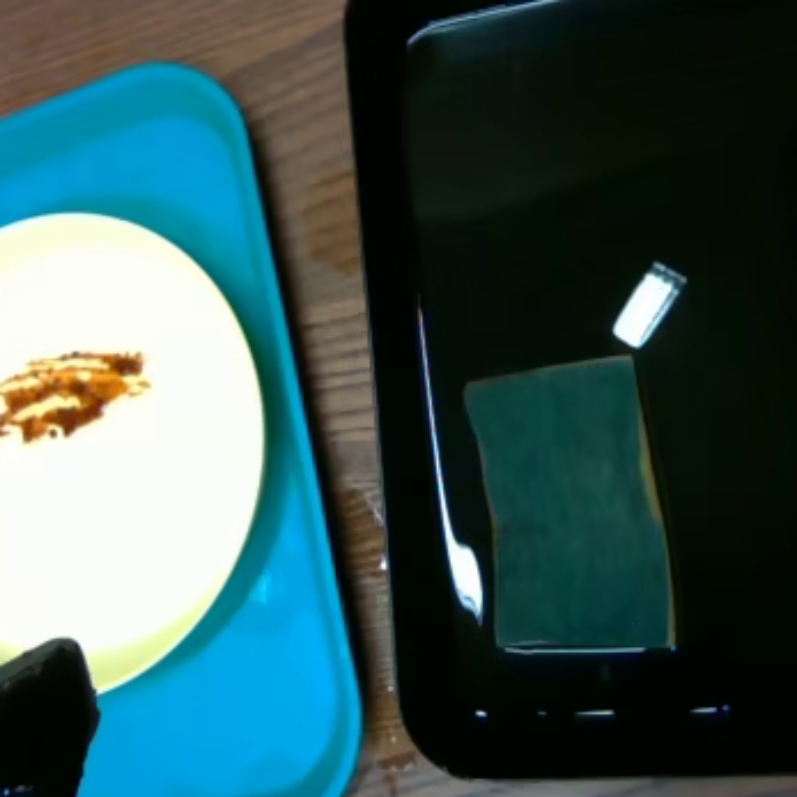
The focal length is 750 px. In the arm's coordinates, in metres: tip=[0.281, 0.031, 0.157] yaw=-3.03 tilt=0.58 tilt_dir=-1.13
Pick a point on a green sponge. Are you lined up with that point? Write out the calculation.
Green sponge: at (584, 598)
Going straight down, the gripper lands at: (543, 570)
Offset right in the image ≈ 0.014 m
Offset up in the image ≈ -0.010 m
Image right, in the arm's axes = (cos(yaw), sin(yaw)) = (cos(-3.03), sin(-3.03)) = (-0.994, -0.111)
Image up, in the arm's axes = (-sin(yaw), cos(yaw)) = (0.111, -0.994)
Move = offset right × image right + offset up × image up = 0.014 × (-0.994, -0.111) + (-0.010) × (0.111, -0.994) = (-0.015, 0.008) m
Goal = tip + move = (0.281, 0.031) + (-0.015, 0.008) = (0.266, 0.039) m
Distance to move = √((-0.015)² + 0.008²) = 0.017 m
Lined up (within 0.02 m)? 0.017 < 0.02, so yes
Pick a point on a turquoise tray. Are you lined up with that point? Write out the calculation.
Turquoise tray: at (233, 731)
Going straight down, the gripper lands at: (543, 570)
Offset right in the image ≈ -0.115 m
Offset up in the image ≈ -0.064 m
Image right, in the arm's axes = (cos(yaw), sin(yaw)) = (cos(-3.03), sin(-3.03)) = (-0.994, -0.111)
Image up, in the arm's axes = (-sin(yaw), cos(yaw)) = (0.111, -0.994)
Move = offset right × image right + offset up × image up = -0.115 × (-0.994, -0.111) + (-0.064) × (0.111, -0.994) = (0.107, 0.076) m
Goal = tip + move = (0.281, 0.031) + (0.107, 0.076) = (0.388, 0.107) m
Distance to move = √(0.107² + 0.076²) = 0.131 m
Lined up (within 0.02 m)? 0.131 ≥ 0.02, so no
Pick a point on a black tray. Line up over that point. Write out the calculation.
Black tray: at (492, 299)
Going straight down, the gripper lands at: (543, 570)
Offset right in the image ≈ -0.018 m
Offset up in the image ≈ 0.095 m
Image right, in the arm's axes = (cos(yaw), sin(yaw)) = (cos(-3.03), sin(-3.03)) = (-0.994, -0.111)
Image up, in the arm's axes = (-sin(yaw), cos(yaw)) = (0.111, -0.994)
Move = offset right × image right + offset up × image up = -0.018 × (-0.994, -0.111) + 0.095 × (0.111, -0.994) = (0.028, -0.092) m
Goal = tip + move = (0.281, 0.031) + (0.028, -0.092) = (0.309, -0.061) m
Distance to move = √(0.028² + (-0.092)²) = 0.096 m
Lined up to begin with (within 0.02 m)? 0.096 ≥ 0.02, so no
